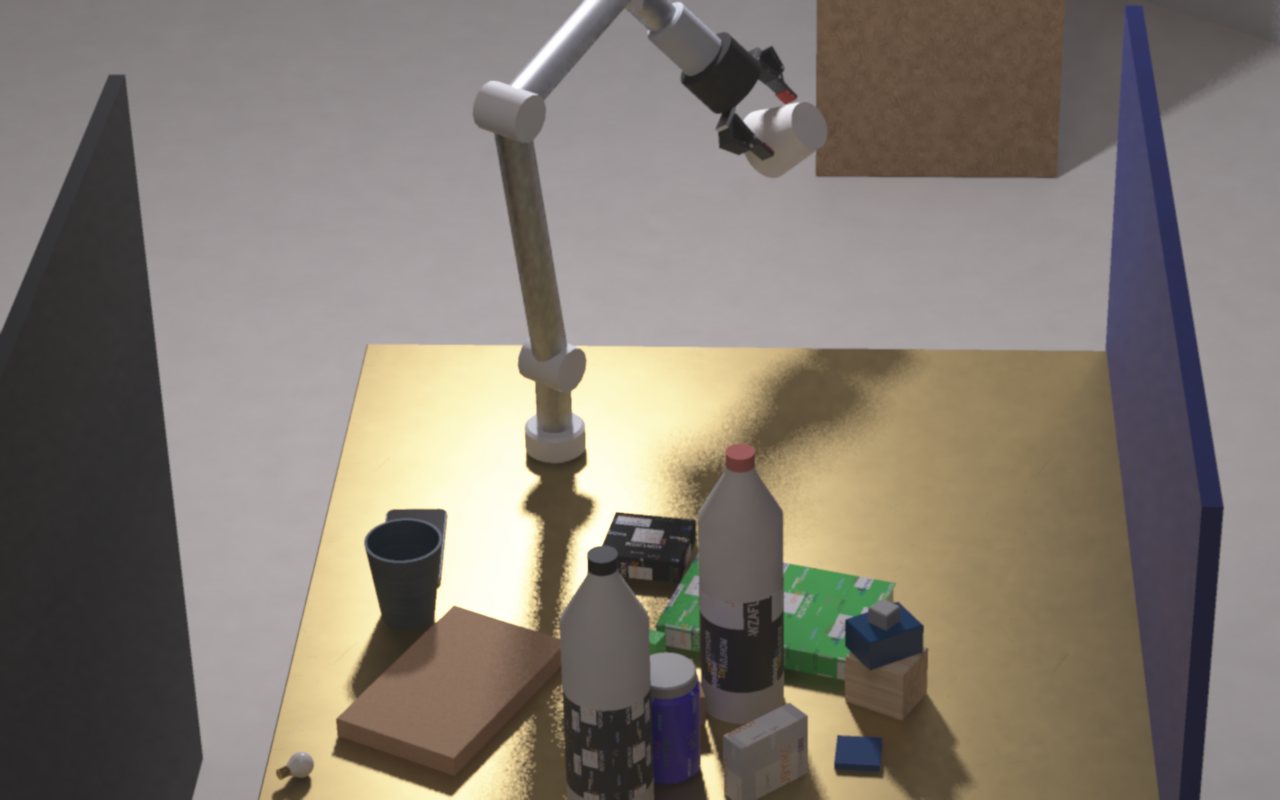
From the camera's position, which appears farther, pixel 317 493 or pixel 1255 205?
pixel 1255 205

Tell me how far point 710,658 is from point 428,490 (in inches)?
21.69

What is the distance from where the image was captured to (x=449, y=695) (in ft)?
11.756

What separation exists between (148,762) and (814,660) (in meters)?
1.031

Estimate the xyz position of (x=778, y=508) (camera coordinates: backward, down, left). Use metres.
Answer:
(-3.475, 0.111, -0.141)

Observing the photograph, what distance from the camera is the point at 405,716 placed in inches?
139.92

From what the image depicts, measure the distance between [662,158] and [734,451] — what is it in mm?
2674

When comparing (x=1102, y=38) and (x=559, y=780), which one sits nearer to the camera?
(x=559, y=780)

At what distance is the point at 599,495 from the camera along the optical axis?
3943 mm

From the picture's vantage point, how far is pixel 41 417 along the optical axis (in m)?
3.668

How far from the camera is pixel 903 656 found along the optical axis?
11.664ft

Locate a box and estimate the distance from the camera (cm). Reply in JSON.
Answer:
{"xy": [651, 545], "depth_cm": 380.4}

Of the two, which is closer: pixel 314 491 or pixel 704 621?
pixel 704 621

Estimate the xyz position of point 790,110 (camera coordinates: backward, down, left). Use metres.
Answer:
(-4.185, -0.356, -0.185)

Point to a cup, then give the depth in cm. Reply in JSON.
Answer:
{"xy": [405, 570], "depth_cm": 367.1}

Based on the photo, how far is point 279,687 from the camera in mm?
4756

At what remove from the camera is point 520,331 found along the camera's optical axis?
5.569 m

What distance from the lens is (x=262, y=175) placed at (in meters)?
6.051

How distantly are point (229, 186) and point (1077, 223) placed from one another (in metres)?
1.489
